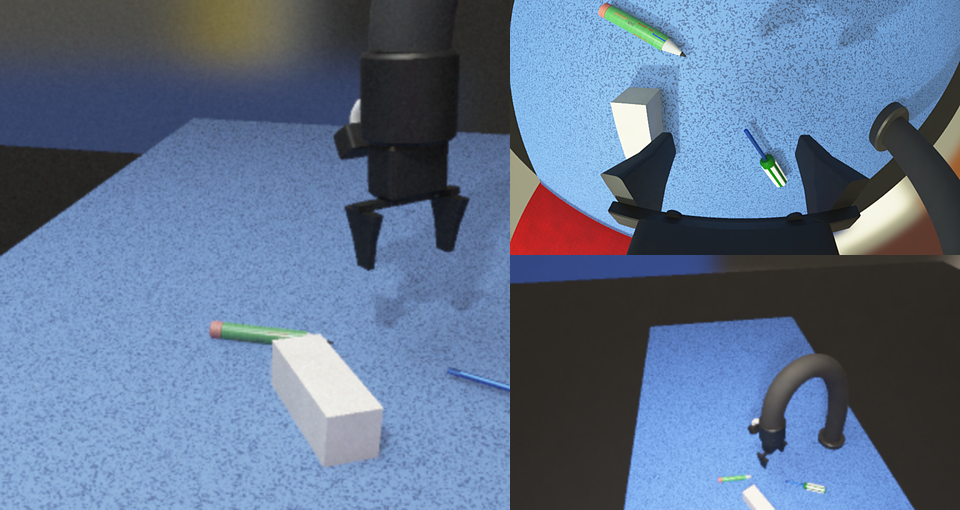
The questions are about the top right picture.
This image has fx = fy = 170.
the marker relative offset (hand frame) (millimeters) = left by 85, up by 71 and forward by 67
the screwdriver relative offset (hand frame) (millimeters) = right by 42, down by 90 and forward by 79
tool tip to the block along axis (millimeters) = 48
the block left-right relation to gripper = left
